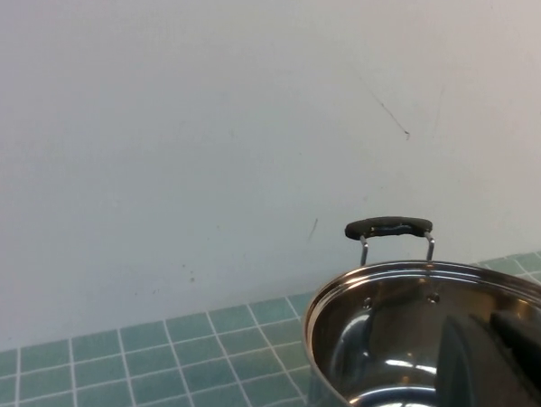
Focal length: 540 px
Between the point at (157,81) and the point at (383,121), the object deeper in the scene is the point at (383,121).
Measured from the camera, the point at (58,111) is 20.6 inches away.
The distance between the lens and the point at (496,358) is 3.5 inches.
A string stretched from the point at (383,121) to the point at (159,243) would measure 12.0 inches.
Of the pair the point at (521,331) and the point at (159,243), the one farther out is the point at (159,243).
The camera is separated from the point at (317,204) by 26.6 inches.
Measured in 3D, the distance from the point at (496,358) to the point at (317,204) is 23.2 inches.
